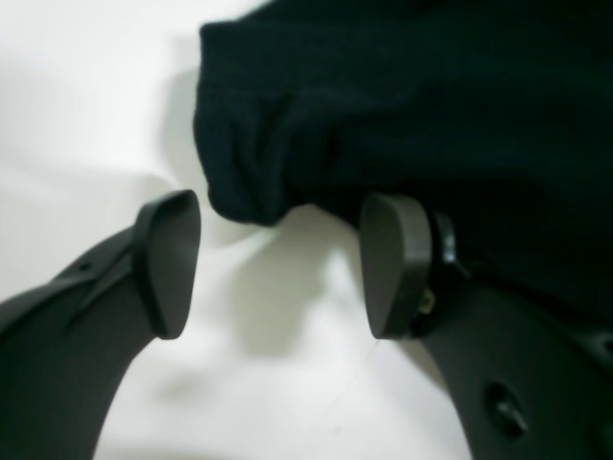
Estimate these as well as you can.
- 3D distance between the point at 278,234 and the point at 387,73: 67 millimetres
- 3D distance between the point at 416,73 and the point at 411,106: 11 millimetres
- 3D distance between the point at 171,179 and the point at 87,339: 72 millimetres
- shallower of the point at 411,106 and the point at 87,339: the point at 87,339
- depth reading for the point at 272,401: 140 millimetres
